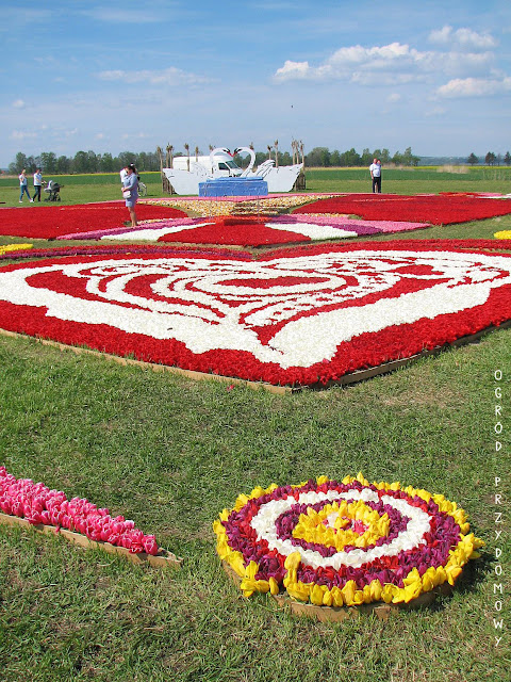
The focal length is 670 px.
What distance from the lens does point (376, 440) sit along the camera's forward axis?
4.13 m

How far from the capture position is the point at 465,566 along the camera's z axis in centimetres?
290

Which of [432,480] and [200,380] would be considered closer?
[432,480]

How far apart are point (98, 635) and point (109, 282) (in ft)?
22.7

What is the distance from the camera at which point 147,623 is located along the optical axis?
265 cm

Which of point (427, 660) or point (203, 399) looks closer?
point (427, 660)

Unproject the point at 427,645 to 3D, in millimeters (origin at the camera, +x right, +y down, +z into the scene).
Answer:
(641, 1133, 2494)

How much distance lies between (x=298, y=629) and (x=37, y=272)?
28.7ft

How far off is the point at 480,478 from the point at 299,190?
118 feet

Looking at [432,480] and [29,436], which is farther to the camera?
[29,436]

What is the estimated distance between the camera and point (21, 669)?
2455 millimetres

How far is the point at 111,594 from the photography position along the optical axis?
2838mm

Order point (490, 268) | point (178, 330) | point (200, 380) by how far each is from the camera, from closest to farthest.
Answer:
1. point (200, 380)
2. point (178, 330)
3. point (490, 268)

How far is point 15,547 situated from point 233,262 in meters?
7.58

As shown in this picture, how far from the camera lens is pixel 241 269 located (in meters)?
9.75

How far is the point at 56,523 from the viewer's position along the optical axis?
10.9 feet

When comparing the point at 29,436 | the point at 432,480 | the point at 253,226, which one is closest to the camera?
the point at 432,480

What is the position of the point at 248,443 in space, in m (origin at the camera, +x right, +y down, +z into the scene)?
(-0.04, 0.64, 4.16)

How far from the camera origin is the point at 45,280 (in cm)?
946

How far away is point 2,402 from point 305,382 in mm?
2260

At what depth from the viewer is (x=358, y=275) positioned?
357 inches

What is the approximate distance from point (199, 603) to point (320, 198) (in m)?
26.6

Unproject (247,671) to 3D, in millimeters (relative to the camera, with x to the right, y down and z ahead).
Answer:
(-29, 1194, 2416)
